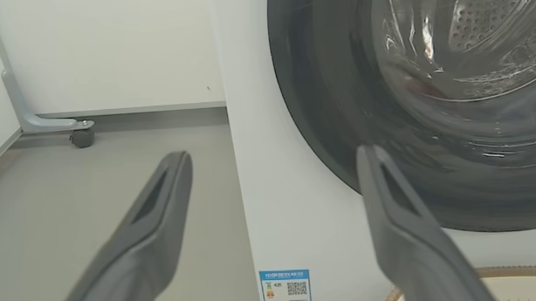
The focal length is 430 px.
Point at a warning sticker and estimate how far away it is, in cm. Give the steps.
Pixel: (285, 283)
Edge pixels: (263, 296), (310, 294)
Span in pixels = √((310 - 263)² + (296 - 294)²) = 47 px
Actual span ≈ 6.6 cm
Distance from the camera = focal length · actual span / span in pixels = 430 · 6.6 / 47 = 60.4 cm
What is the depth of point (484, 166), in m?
0.465
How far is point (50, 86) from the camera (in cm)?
111.8
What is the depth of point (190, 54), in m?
1.073
